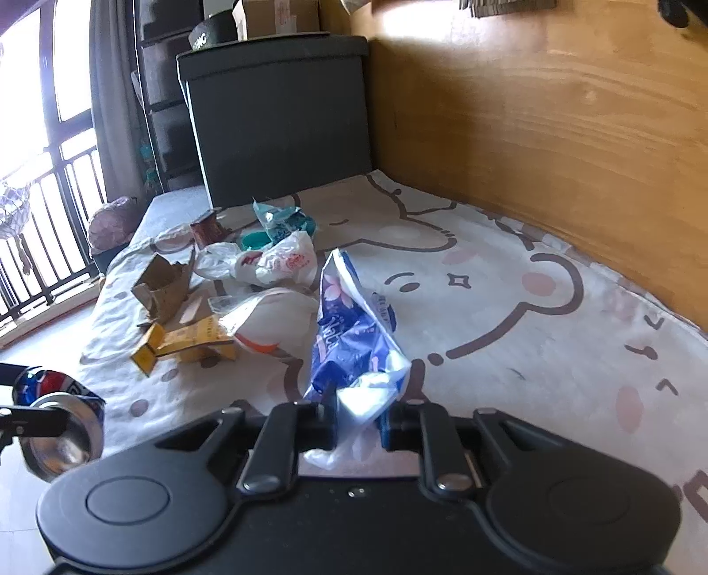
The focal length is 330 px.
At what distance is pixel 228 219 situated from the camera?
1.852ft

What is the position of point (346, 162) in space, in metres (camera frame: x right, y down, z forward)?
(-0.032, -0.304, 0.644)

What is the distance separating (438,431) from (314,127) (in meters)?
0.64

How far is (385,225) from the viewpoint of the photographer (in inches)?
19.57

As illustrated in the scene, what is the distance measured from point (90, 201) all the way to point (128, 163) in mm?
420

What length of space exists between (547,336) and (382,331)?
7.64 inches

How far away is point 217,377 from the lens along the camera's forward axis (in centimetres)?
26.3

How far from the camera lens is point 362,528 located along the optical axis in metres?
0.04

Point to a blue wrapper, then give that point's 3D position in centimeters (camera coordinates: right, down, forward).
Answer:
(354, 340), at (-0.3, 1.5, 15.3)

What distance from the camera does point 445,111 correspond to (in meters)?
0.45

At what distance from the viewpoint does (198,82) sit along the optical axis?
1.410ft

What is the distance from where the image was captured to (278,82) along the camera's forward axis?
496 mm

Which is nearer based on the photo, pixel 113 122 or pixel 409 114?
pixel 409 114

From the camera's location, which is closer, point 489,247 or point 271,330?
point 271,330

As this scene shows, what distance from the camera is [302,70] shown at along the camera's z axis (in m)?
0.50

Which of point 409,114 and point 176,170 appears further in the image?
point 176,170

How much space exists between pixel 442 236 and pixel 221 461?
16.66 inches

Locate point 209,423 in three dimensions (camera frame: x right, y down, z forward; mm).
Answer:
(-42, 32, 80)
